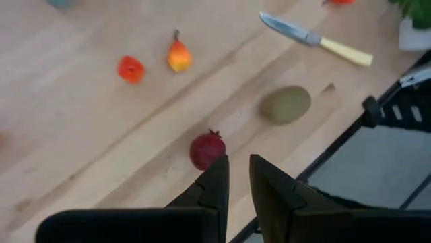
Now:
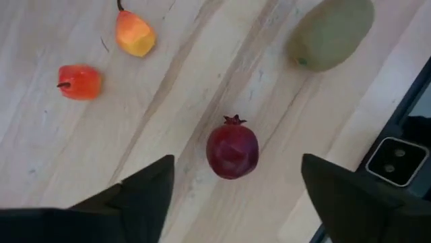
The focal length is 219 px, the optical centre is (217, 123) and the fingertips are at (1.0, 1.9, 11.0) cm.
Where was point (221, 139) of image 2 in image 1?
[205, 142]
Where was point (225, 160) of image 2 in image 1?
[203, 157]
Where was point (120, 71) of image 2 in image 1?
[157, 74]
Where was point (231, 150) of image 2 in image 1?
[209, 151]
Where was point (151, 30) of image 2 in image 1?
[191, 60]
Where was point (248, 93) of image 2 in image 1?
[229, 121]
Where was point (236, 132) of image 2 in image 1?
[215, 141]
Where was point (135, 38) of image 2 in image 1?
[180, 60]
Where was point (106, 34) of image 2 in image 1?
[158, 48]
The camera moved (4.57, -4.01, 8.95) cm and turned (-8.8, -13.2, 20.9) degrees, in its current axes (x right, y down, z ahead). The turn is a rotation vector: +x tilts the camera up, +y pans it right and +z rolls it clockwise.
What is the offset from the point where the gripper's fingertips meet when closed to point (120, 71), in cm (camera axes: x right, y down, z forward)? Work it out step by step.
Match in image 1: (157, 74)
Lens distortion: small
Without the rotation = (157, 74) rotated by (8.8, 13.2, -20.9) degrees = (187, 57)
Disparity in x = 187 − 120 = 67 px
Pixels from centre = 187 − 217 = -30 px
Depth = (focal length × move right − pixels from centre × move ahead) / disparity = (219 × 4.57 − (-30) × 8.95) / 67 = (1000.83 − (-268.5)) / 67 = 1269.33 / 67 = 18.9 cm
Right of the camera = (x − centre x) × depth / focal length = (120 − 217) × 18.9 / 219 = -8.4 cm
Down from the camera = (y − centre y) × depth / focal length = (71 − 123) × 18.9 / 219 = -4.5 cm
Offset = (right, down, depth) − fingertips = (-8.4, -4.5, 18.9) − (1.0, 1.9, 11.0) = (-9.4, -6.4, 7.9) cm
Would closing now pinch that exact spot? no
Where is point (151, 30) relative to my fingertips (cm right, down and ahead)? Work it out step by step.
Match in image 1: (191, 60)
Lens distortion: small
Without the rotation = (191, 60) rotated by (8.8, 13.2, -20.9) degrees = (213, 28)
Disparity in x = 213 − 151 = 62 px
Pixels from centre = 213 − 217 = -4 px
Depth = (focal length × move right − pixels from centre × move ahead) / disparity = (219 × 4.57 − (-4) × 8.95) / 62 = (1000.83 − (-35.8)) / 62 = 1036.63 / 62 = 16.7 cm
Right of the camera ≈ -5.1 cm
Down from the camera ≈ -7.3 cm
Offset = (right, down, depth) − fingertips = (-5.1, -7.3, 16.7) − (1.0, 1.9, 11.0) = (-6.1, -9.2, 5.7) cm
Would closing now pinch that exact spot? no
